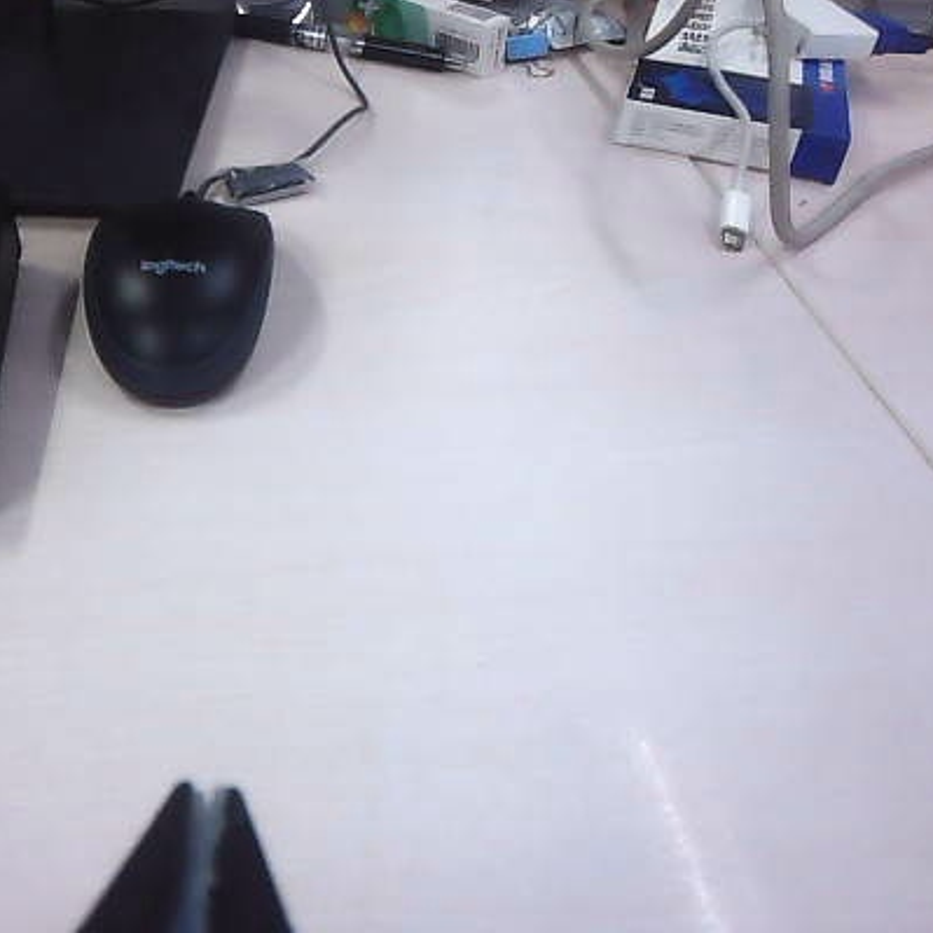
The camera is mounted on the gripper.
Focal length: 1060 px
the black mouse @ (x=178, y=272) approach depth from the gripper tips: 9.4 inches
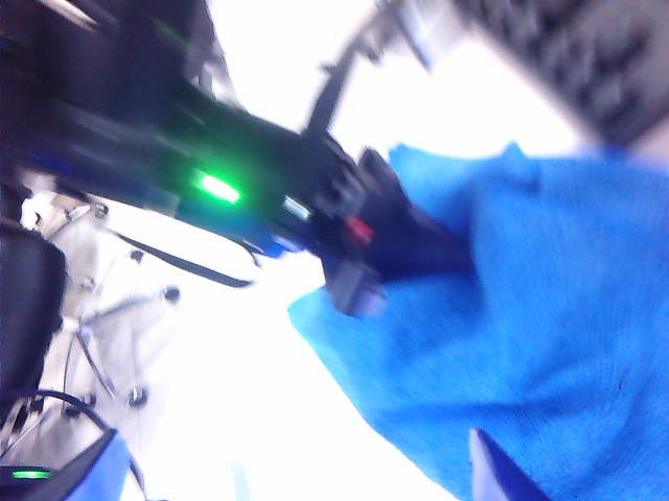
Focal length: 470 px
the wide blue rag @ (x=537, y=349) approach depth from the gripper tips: 3.3 inches
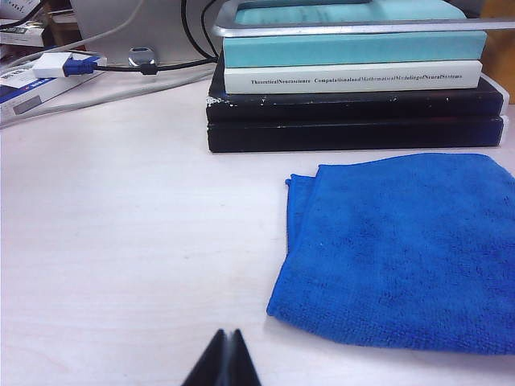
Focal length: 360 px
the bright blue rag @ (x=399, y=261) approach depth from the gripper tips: 4.4 inches
